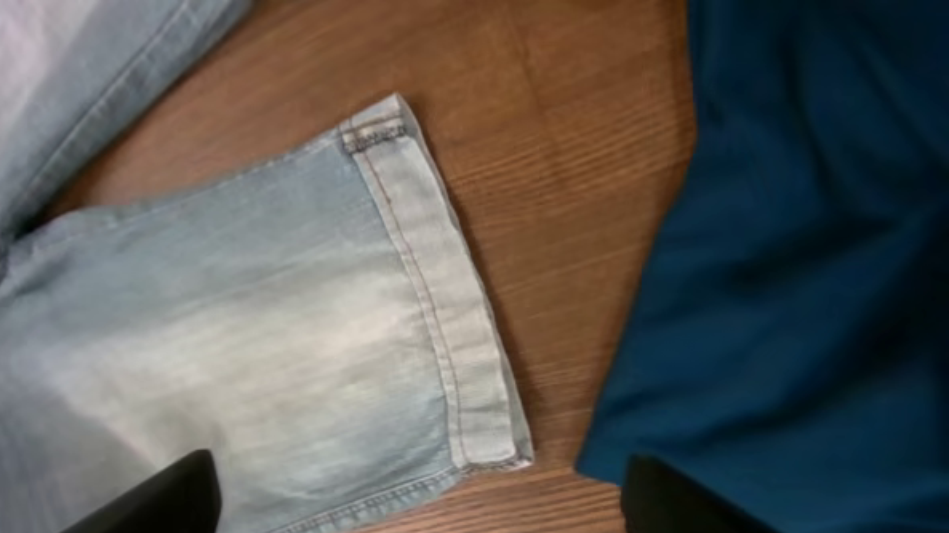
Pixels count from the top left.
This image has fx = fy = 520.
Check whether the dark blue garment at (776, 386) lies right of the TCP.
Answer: yes
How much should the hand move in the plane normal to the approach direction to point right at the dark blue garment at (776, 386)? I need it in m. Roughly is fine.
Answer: right: 0.14 metres / down: 0.06 metres
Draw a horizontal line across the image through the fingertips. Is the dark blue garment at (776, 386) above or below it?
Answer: above
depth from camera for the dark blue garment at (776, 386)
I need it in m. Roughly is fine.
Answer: 0.21 metres
